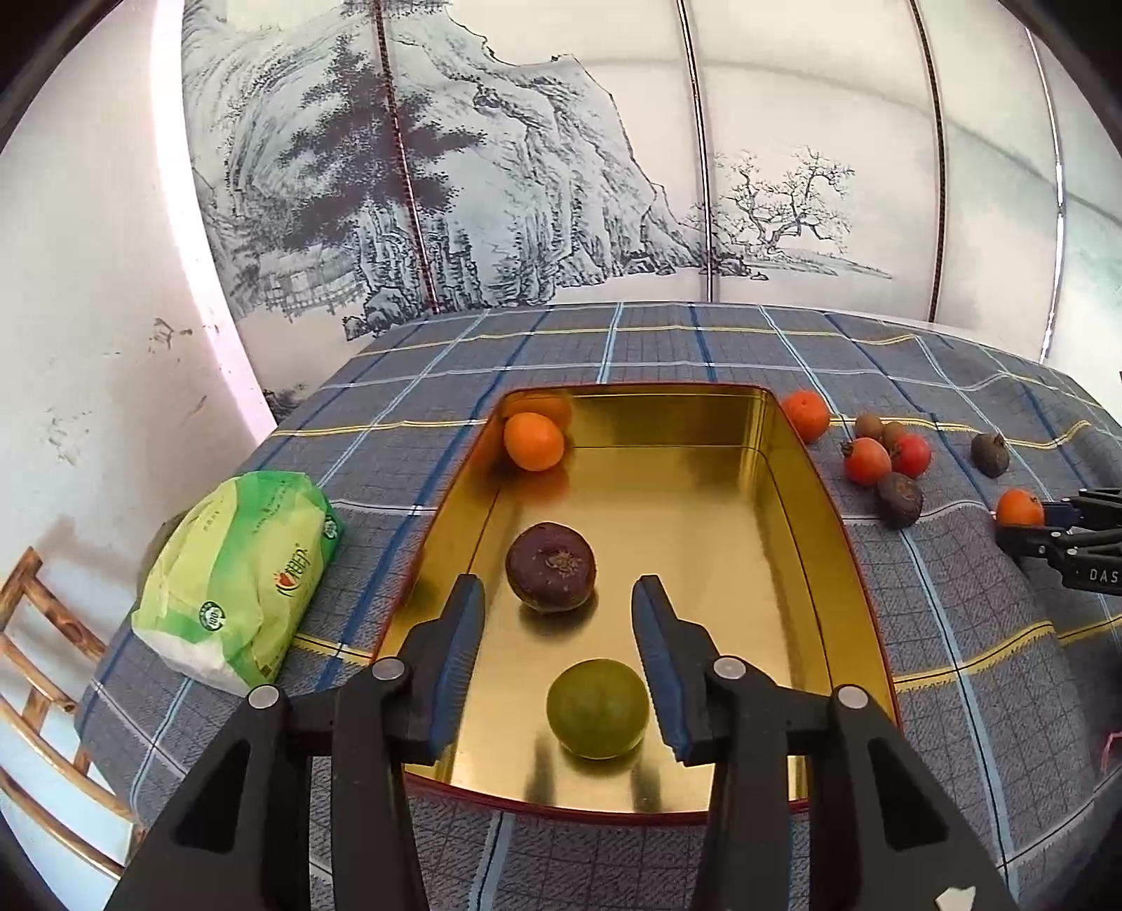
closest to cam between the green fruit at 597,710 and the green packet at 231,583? The green fruit
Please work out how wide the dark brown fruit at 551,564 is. About 4.0 centimetres
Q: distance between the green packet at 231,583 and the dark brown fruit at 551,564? About 16.4 centimetres
